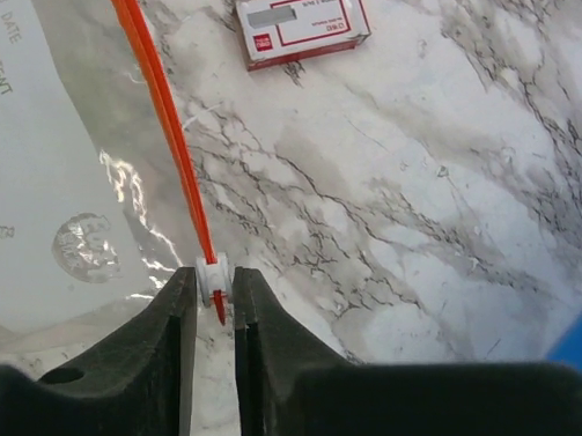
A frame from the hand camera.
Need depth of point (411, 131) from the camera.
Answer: Looks like 31.3 cm.
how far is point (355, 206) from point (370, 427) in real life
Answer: It's about 27.3 cm.
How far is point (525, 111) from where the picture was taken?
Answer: I'd estimate 32.9 cm.
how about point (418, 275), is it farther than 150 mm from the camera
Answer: yes
